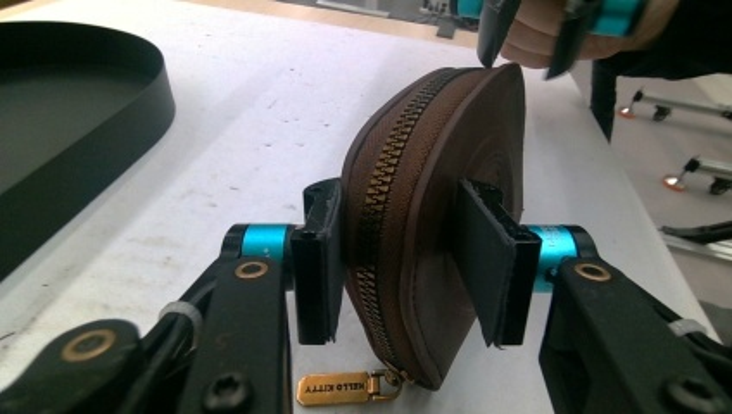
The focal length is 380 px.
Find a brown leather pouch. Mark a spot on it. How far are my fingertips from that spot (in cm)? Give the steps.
Where the fingertips would meet: pixel (400, 227), depth ≈ 11.2 cm
Brown leather pouch: pixel (441, 137), depth ≈ 8.9 cm
Ahead = object depth − fingertip depth = 8.9 − 11.2 = -2.3 cm
Right of the fingertips ≈ 0.8 cm
Down from the fingertips ≈ -2.3 cm
Straight-line distance = √(ahead² + right² + down²) = √((-2.3)² + 0.8² + (-2.3)²) = 3.3 cm
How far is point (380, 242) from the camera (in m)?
0.085
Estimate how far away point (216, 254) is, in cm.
16.1
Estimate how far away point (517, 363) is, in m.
0.138
